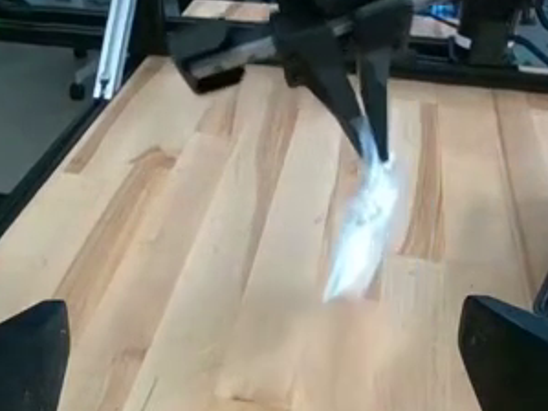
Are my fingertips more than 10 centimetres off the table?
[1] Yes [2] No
1
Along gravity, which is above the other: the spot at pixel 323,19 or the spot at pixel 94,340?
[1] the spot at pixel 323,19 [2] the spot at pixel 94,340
1
